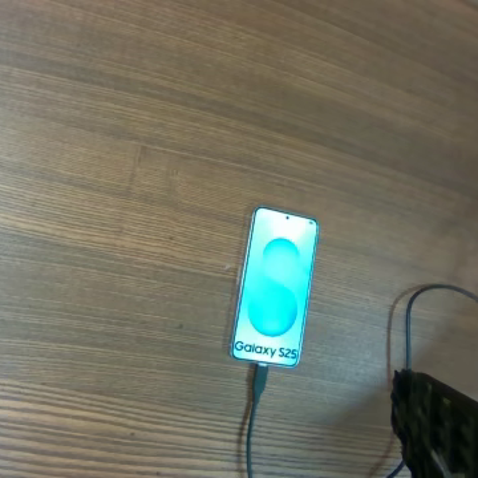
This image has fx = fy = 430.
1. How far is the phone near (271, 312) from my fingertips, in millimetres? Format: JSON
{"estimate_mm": 326}
